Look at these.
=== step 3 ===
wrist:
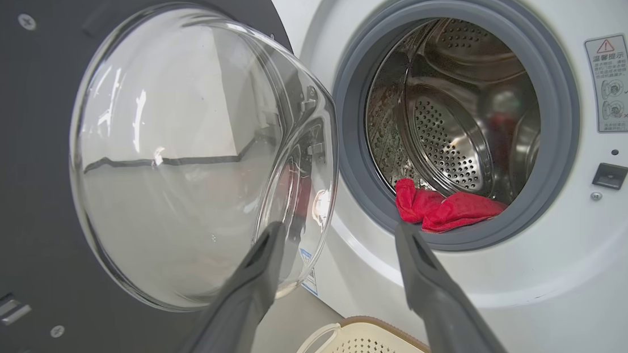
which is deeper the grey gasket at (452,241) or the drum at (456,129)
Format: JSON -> {"value": "drum"}
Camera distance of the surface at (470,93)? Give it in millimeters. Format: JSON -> {"value_mm": 640}
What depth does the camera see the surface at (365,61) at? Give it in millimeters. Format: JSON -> {"value_mm": 425}
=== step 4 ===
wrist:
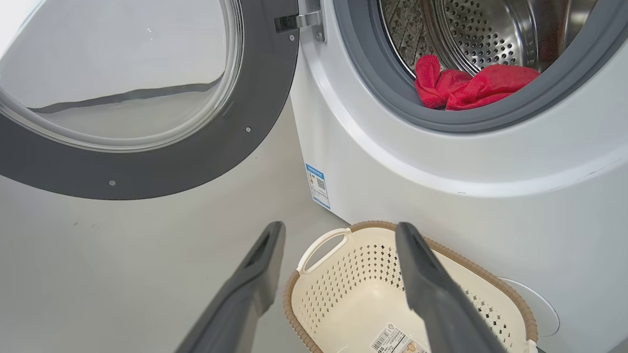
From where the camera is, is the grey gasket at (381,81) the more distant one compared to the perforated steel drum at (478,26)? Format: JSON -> {"value": false}
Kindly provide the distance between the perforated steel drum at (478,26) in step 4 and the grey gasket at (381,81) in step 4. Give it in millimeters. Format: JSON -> {"value_mm": 368}
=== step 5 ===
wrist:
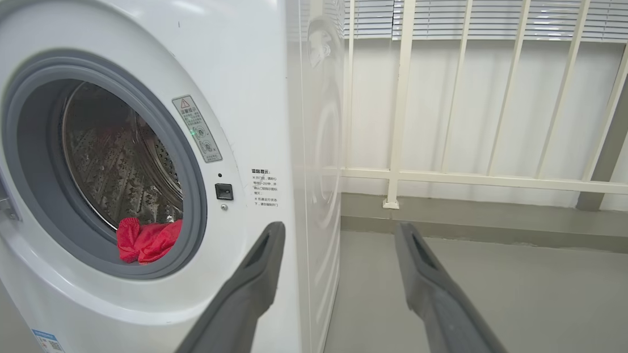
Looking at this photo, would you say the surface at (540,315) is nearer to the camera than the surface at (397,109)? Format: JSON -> {"value": true}
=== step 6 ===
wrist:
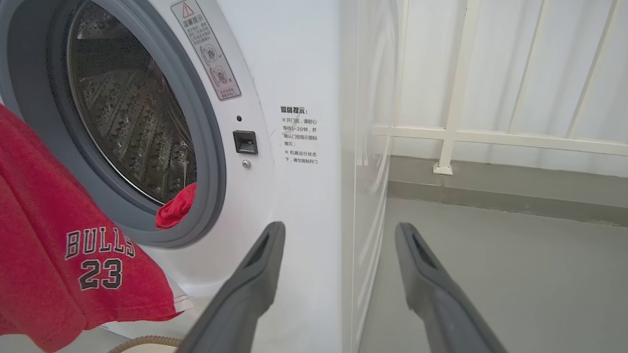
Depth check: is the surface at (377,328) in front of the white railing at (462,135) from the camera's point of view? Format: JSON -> {"value": true}
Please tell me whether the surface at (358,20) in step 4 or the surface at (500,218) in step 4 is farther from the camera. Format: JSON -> {"value": "surface at (358,20) in step 4"}
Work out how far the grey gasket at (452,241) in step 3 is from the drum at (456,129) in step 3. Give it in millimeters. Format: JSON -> {"value_mm": 412}
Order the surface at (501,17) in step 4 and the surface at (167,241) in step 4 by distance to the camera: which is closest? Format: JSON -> {"value": "surface at (501,17) in step 4"}
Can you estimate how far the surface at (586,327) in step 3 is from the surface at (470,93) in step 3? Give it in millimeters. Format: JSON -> {"value_mm": 526}
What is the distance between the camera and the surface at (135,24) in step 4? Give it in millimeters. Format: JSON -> {"value_mm": 352}
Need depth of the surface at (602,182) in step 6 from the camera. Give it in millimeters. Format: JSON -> {"value_mm": 979}
